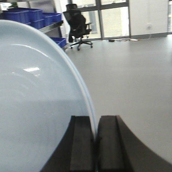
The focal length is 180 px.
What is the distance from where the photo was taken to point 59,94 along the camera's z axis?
208 millimetres

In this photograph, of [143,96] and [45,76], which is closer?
[45,76]

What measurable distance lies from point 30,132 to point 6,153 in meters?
0.056

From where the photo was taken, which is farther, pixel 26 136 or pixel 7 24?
pixel 26 136

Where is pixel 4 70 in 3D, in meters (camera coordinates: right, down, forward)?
(-0.144, -0.027, 0.326)

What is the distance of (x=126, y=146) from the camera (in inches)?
3.27

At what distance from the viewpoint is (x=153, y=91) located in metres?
2.058

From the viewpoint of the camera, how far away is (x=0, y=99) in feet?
0.728

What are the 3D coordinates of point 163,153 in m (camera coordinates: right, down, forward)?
(0.560, 0.487, 1.287)

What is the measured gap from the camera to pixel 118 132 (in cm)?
9.8

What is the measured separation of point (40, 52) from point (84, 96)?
0.115 m

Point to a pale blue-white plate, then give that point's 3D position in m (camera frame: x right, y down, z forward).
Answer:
(23, 90), at (-0.068, 0.004, 0.198)

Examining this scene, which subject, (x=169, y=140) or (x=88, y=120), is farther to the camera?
(x=169, y=140)

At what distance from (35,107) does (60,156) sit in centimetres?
13.4

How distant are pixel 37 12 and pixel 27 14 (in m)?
0.267

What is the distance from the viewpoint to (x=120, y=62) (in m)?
3.144

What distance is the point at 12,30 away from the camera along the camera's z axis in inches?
7.05

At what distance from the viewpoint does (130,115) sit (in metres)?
1.723
